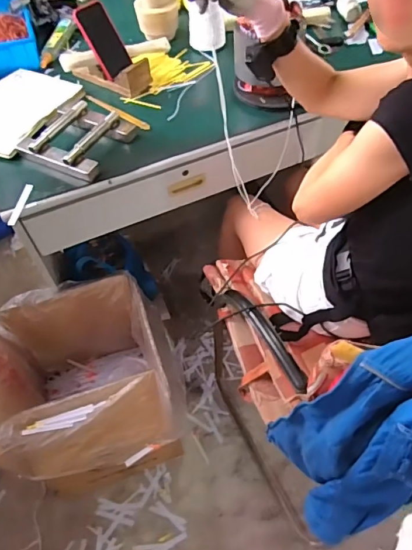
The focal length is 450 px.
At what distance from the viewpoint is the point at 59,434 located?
1.041m

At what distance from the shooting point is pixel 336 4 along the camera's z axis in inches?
53.84

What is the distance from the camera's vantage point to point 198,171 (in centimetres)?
112.0

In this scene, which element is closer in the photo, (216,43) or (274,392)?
(274,392)

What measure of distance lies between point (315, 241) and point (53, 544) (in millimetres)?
1162

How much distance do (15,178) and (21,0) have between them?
0.643m

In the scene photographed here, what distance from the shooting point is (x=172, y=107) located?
113.4 cm

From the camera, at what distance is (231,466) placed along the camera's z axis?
4.489 feet

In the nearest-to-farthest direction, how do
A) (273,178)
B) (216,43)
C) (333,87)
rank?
(333,87), (273,178), (216,43)

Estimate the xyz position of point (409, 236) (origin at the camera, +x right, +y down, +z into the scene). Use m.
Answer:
(0.327, -0.061, 0.716)

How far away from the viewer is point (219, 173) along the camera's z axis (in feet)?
3.721

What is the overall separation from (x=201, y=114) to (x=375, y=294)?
624mm

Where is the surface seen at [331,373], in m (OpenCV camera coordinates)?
(0.171, 0.135, 0.604)

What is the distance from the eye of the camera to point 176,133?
3.617 ft

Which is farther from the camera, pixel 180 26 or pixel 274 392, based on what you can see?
pixel 180 26

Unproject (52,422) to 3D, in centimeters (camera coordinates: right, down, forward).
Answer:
(-36.2, 35.0, 105.3)

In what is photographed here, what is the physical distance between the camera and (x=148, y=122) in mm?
1103

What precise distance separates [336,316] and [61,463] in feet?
2.466

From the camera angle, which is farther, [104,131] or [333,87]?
[104,131]

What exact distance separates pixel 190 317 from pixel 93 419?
70.6 cm

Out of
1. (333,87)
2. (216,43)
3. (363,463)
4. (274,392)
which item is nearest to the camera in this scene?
(363,463)

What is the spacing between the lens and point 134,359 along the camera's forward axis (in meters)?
1.437

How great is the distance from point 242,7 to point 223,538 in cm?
129.8
